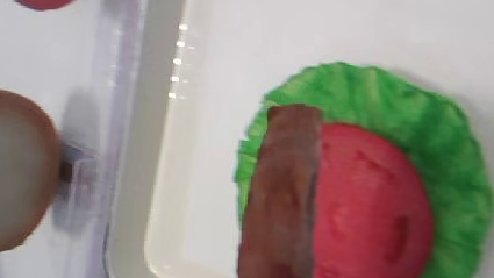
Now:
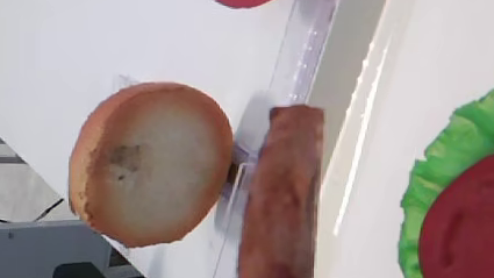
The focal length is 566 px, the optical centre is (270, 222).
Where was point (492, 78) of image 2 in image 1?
[289, 61]
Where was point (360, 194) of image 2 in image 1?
[194, 175]
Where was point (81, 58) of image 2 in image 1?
out of view
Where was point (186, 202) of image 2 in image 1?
[23, 207]
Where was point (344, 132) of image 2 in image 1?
[170, 120]
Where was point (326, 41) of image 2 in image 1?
[141, 39]
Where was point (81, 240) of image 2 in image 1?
out of view
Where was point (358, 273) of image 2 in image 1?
[204, 245]
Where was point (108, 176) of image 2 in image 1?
out of view
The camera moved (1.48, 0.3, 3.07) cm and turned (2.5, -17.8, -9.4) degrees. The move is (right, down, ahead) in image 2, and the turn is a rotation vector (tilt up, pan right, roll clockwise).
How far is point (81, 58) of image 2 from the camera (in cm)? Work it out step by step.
Same point in image 1: out of view, so can't triangulate
Estimated depth ~ 46.3 cm
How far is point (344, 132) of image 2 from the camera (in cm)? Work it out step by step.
Same point in image 1: (170, 120)
Lens distortion: small
Without the rotation = (170, 120) rotated by (-2.5, 17.8, 9.4) degrees = (363, 145)
Disparity in x = 363 - 344 = 19 px
Pixels from centre = 363 - 270 = 93 px
Depth = (focal length * move right - pixels from centre * move ahead) / disparity = (566 * 1.48 - 93 * 3.07) / 19 = (837.68 - 285.51) / 19 = 552.17 / 19 = 29.1 cm
